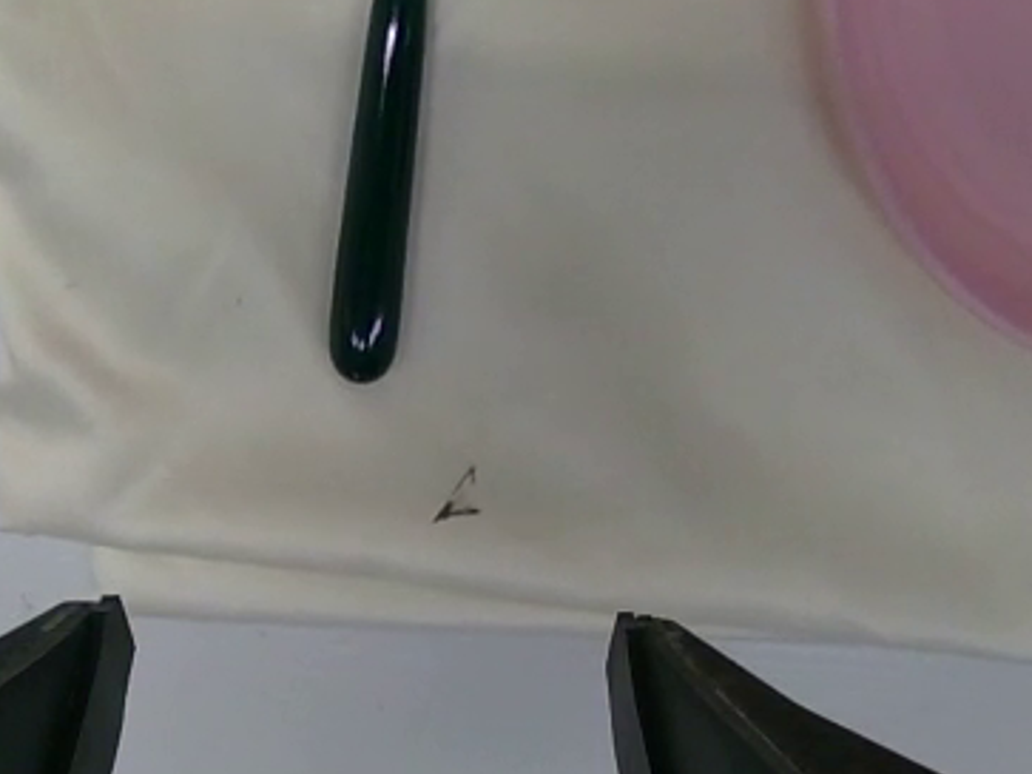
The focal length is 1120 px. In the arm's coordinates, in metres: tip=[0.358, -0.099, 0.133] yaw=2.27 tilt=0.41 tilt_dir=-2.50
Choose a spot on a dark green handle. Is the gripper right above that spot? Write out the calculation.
Dark green handle: at (385, 146)
Where the gripper would land: (370, 355)
Offset right in the image ≈ 0.004 m
Offset up in the image ≈ 0.045 m
Image right, in the arm's axes = (cos(yaw), sin(yaw)) = (cos(2.27), sin(2.27)) = (-0.644, 0.765)
Image up, in the arm's axes = (-sin(yaw), cos(yaw)) = (-0.765, -0.644)
Move = offset right · image right + offset up · image up = 0.004 · (-0.644, 0.765) + 0.045 · (-0.765, -0.644) = (-0.037, -0.026) m
Target = tip + move = (0.358, -0.099) + (-0.037, -0.026) = (0.321, -0.125) m
Distance to move = √((-0.037)² + (-0.026)²) = 0.045 m
Lined up (within 0.02 m)? 0.045 ≥ 0.02, so no
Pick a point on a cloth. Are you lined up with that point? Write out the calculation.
Cloth: at (680, 394)
Where the gripper would land: (370, 355)
Offset right in the image ≈ 0.071 m
Offset up in the image ≈ -0.010 m
Image right, in the arm's axes = (cos(yaw), sin(yaw)) = (cos(2.27), sin(2.27)) = (-0.644, 0.765)
Image up, in the arm's axes = (-sin(yaw), cos(yaw)) = (-0.765, -0.644)
Move = offset right · image right + offset up · image up = 0.071 · (-0.644, 0.765) + (-0.010) · (-0.765, -0.644) = (-0.038, 0.061) m
Target = tip + move = (0.358, -0.099) + (-0.038, 0.061) = (0.320, -0.038) m
Distance to move = √((-0.038)² + 0.061²) = 0.072 m
Lined up (within 0.02 m)? 0.072 ≥ 0.02, so no
